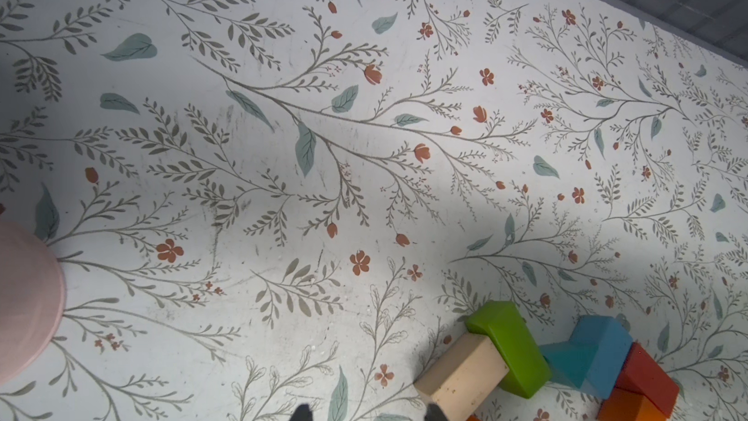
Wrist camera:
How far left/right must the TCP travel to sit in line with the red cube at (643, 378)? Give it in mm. Roughly 232 mm to the right for the red cube at (643, 378).
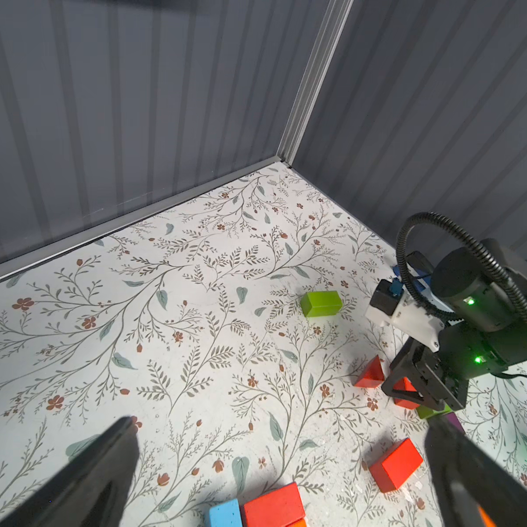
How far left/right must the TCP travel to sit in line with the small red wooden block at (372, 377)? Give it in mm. Roughly 134 mm to the right for the small red wooden block at (372, 377).
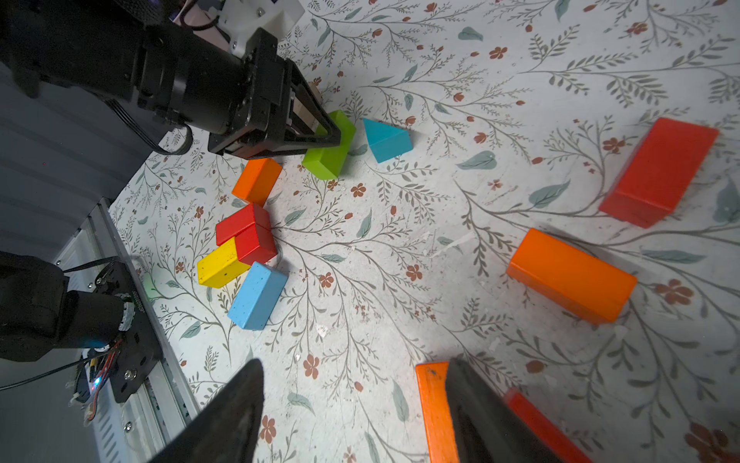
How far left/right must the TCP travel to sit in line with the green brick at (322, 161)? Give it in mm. Roughly 37 mm to the left for the green brick at (322, 161).
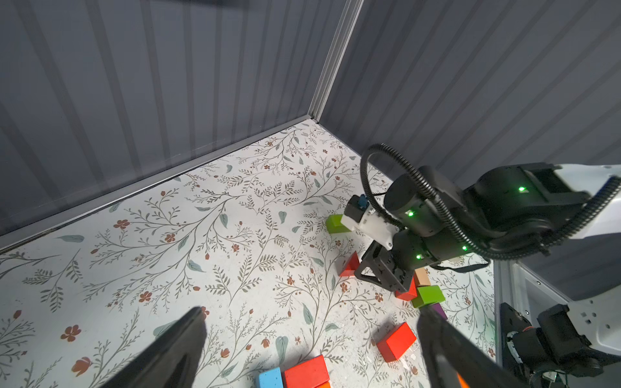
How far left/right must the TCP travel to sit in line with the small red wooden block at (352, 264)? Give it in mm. Roughly 82 mm to the right for the small red wooden block at (352, 264).
